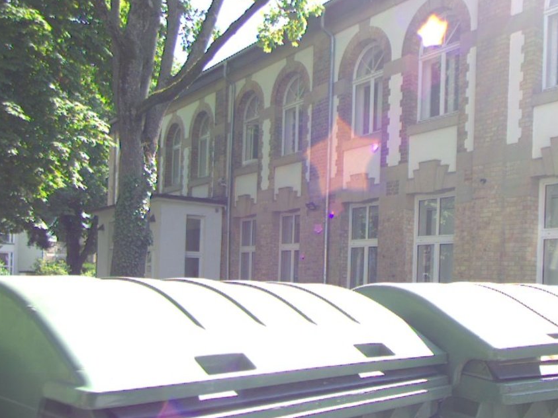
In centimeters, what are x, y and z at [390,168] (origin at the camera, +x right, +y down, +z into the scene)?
(232, -79, 1376)

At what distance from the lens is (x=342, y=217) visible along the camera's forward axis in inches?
597

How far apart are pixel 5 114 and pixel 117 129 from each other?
14.2 feet

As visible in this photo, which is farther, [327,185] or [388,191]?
[327,185]

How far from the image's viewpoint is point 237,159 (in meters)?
19.6

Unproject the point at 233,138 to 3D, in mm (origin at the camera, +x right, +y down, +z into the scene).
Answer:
(-1345, -1967, 19545)

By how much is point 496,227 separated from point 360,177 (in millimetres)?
3829

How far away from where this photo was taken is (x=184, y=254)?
21.7 metres

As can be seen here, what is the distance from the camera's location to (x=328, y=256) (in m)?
15.2

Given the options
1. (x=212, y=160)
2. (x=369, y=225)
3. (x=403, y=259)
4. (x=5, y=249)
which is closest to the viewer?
(x=403, y=259)

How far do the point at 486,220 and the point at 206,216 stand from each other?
32.3ft

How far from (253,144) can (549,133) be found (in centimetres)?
1141

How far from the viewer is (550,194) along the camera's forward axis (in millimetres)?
11444

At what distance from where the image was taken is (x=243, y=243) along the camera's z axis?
18984 millimetres

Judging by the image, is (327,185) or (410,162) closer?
(410,162)

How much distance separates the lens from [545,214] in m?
11.4

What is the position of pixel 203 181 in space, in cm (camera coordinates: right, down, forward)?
(-241, -82, 2096)

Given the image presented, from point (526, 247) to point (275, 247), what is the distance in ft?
25.9

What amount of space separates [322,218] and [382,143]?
7.57 feet

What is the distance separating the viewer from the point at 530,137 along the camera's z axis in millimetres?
11069

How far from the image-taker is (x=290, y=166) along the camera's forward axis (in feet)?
55.6

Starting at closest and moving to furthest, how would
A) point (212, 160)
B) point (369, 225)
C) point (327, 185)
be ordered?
point (327, 185), point (369, 225), point (212, 160)
